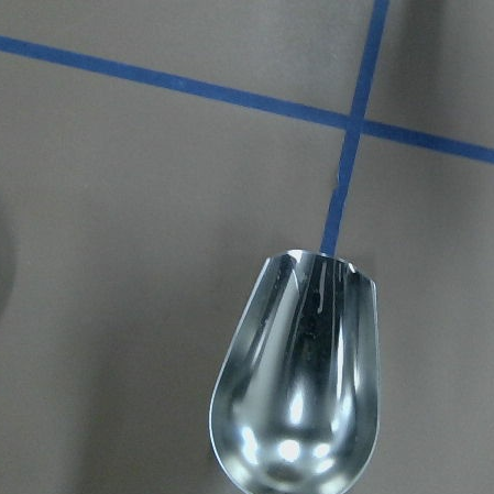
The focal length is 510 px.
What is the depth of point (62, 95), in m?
0.336
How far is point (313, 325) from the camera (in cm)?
31.3
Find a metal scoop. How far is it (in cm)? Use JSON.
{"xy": [294, 409], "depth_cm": 30.3}
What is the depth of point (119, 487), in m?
0.324
